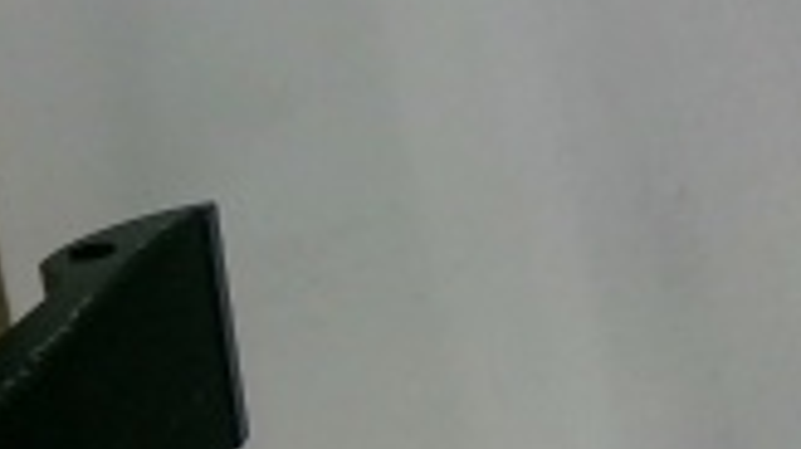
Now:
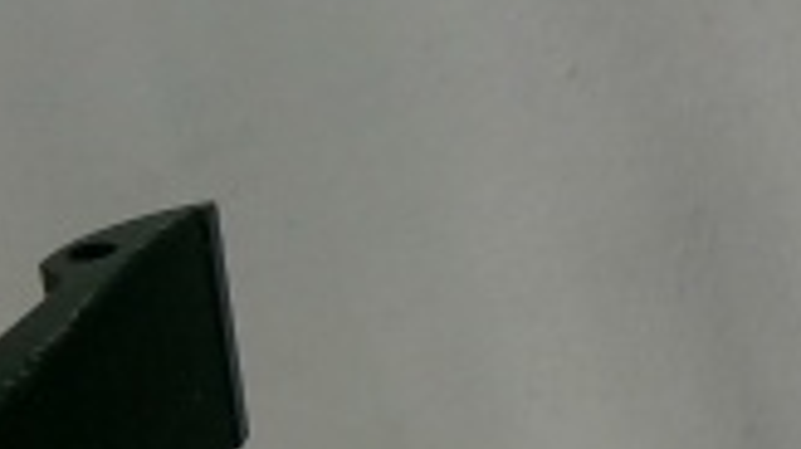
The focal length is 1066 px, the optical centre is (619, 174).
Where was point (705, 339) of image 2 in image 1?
[775, 437]
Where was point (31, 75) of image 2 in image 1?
[203, 141]
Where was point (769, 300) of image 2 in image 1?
out of view
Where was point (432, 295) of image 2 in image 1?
[539, 374]
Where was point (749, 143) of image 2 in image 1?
out of view
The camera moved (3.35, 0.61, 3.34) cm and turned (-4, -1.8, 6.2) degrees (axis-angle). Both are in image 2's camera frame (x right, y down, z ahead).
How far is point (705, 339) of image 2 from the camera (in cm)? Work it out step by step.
In image 1: (775, 437)
Lens distortion: small
Without the rotation = (775, 437) rotated by (4, 1.8, -6.2) degrees = (830, 341)
Shift in x = 830 - 705 = 125 px
Pixels from centre = 830 - 619 = 211 px
Depth = (focal length * move right - pixels from centre * move ahead) / shift = (1066 * 3.35 - 211 * 3.34) / 125 = (3571.1 - 704.74) / 125 = 2866.36 / 125 = 22.9 cm
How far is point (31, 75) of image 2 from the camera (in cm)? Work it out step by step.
In image 1: (203, 141)
Lens distortion: small
Without the rotation = (203, 141) rotated by (4, 1.8, -6.2) degrees = (235, 110)
Shift in x = 235 - 31 = 204 px
Pixels from centre = 235 - 619 = -384 px
Depth = (focal length * move right - pixels from centre * move ahead) / shift = (1066 * 3.35 - (-384) * 3.34) / 204 = (3571.1 - (-1282.56)) / 204 = 4853.66 / 204 = 23.8 cm
